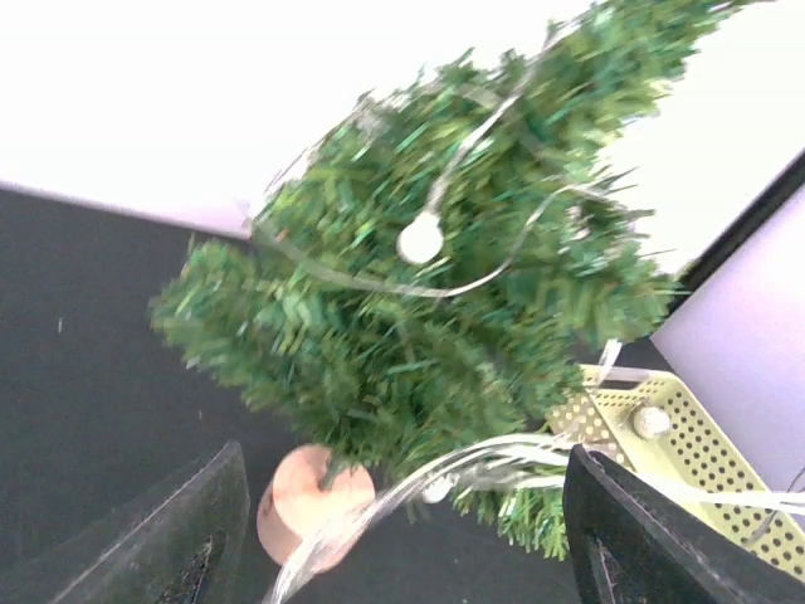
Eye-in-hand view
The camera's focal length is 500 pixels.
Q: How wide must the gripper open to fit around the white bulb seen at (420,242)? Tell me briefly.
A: Approximately 18 mm.
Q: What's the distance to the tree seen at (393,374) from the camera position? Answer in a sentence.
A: It's about 212 mm away.
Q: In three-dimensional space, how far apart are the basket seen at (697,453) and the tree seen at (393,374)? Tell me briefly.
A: ~603 mm
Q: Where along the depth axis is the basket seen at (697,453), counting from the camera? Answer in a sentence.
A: The camera is 641 mm from the basket seen at (697,453).
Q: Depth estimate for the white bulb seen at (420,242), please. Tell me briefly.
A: 186 mm or so.
